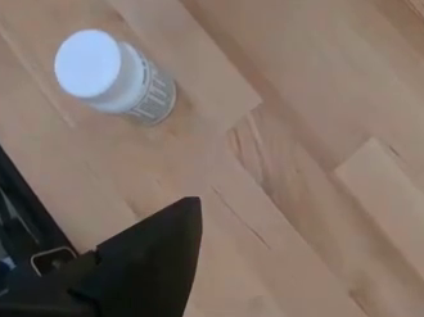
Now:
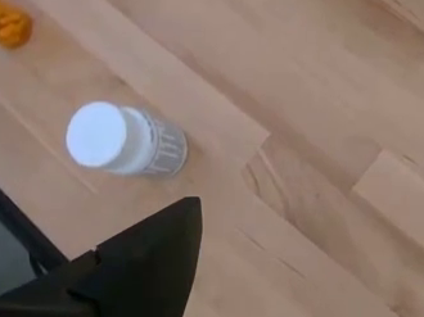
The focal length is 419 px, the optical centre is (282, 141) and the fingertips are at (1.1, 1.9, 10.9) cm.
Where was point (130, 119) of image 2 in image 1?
[126, 56]
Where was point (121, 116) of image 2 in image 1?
[117, 50]
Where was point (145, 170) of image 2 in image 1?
[130, 111]
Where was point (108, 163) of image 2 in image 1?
[93, 97]
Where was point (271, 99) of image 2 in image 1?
[271, 66]
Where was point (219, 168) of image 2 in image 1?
[204, 125]
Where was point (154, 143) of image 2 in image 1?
[145, 85]
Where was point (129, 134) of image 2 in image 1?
[121, 70]
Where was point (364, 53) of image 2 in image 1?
[372, 39]
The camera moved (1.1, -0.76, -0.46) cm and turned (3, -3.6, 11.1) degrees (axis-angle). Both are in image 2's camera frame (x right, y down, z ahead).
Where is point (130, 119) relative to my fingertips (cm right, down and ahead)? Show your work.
In image 1: (126, 56)
Lens distortion: small
Without the rotation = (126, 56) rotated by (-3, 3.6, -11.1) degrees = (145, 108)
Disparity in x = 145 - 130 = 15 px
Pixels from centre = 145 - 282 = -137 px
Depth = (focal length * move right - pixels from centre * move ahead) / disparity = (419 * 1.1 - (-137) * (-0.46)) / 15 = (460.9 - 63.02) / 15 = 397.88 / 15 = 26.5 cm
Right of the camera = (x - centre x) * depth / focal length = (130 - 282) * 26.5 / 419 = -9.6 cm
Down from the camera = (y - centre y) * depth / focal length = (119 - 141) * 26.5 / 419 = -1.4 cm
Offset = (right, down, depth) - fingertips = (-9.6, -1.4, 26.5) - (1.1, 1.9, 10.9) = (-10.7, -3.3, 15.6) cm
Between the fingers? no
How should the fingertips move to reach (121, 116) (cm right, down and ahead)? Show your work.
In image 1: (117, 50)
Lens distortion: small
Without the rotation = (117, 50) rotated by (-3, 3.6, -11.1) degrees = (136, 104)
Disparity in x = 136 - 121 = 15 px
Pixels from centre = 136 - 282 = -146 px
Depth = (focal length * move right - pixels from centre * move ahead) / disparity = (419 * 1.1 - (-146) * (-0.46)) / 15 = (460.9 - 67.16) / 15 = 393.74 / 15 = 26.2 cm
Right of the camera = (x - centre x) * depth / focal length = (121 - 282) * 26.2 / 419 = -10.1 cm
Down from the camera = (y - centre y) * depth / focal length = (116 - 141) * 26.2 / 419 = -1.6 cm
Offset = (right, down, depth) - fingertips = (-10.1, -1.6, 26.2) - (1.1, 1.9, 10.9) = (-11.2, -3.5, 15.3) cm
Between the fingers? no
